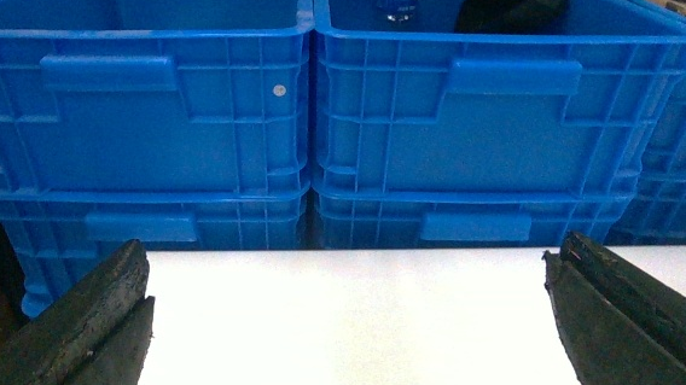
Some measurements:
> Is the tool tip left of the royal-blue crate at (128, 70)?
No.
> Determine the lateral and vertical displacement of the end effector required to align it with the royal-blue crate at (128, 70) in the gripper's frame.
Left: 14.4 cm and down: 6.6 cm.
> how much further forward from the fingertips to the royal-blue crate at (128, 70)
27.2 cm.
